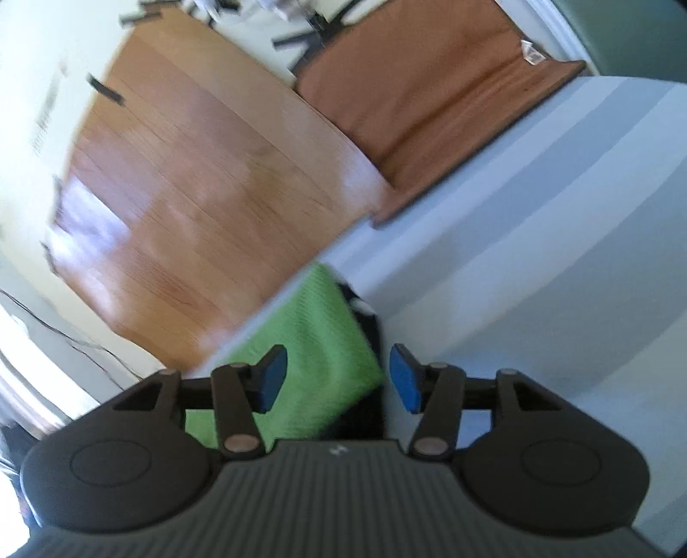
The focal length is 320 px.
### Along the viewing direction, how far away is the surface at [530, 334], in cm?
12.2

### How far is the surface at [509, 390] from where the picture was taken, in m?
0.076

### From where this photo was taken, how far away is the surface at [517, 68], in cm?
29.5

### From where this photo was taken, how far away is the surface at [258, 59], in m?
0.346

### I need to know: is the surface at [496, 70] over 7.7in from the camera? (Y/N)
Y

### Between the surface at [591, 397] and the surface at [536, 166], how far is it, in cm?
17.0

